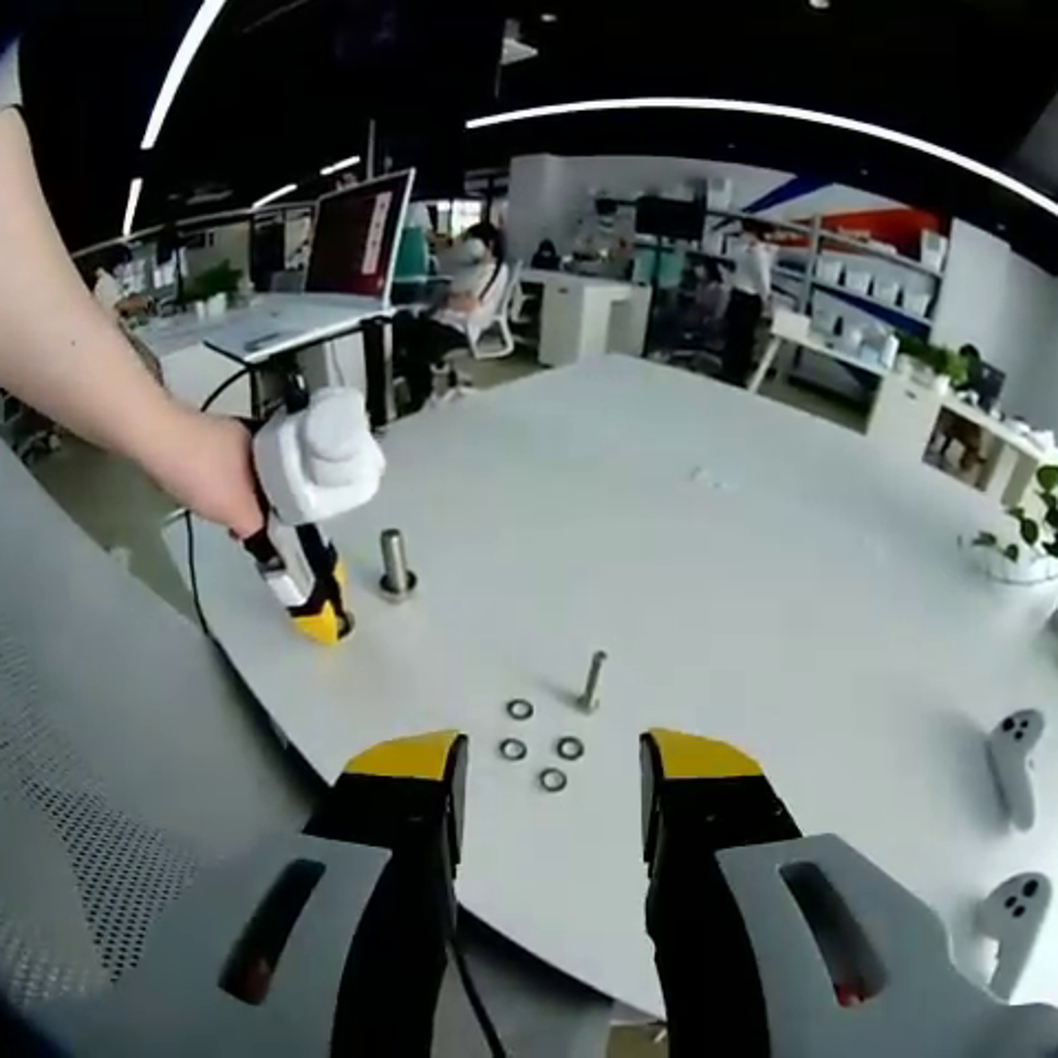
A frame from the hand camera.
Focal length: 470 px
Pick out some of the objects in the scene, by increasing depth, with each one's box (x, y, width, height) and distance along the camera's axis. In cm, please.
- metal peg: [379, 529, 38, 73], 38.4 cm
- computer monitor: [304, 170, 110, 130], 69.3 cm
- green potted plant: [183, 260, 59, 55], 224.5 cm
- white cabinet: [866, 373, 75, 88], 231.9 cm
- computer monitor: [635, 196, 70, 46], 380.7 cm
- white cabinet: [520, 269, 130, 97], 384.6 cm

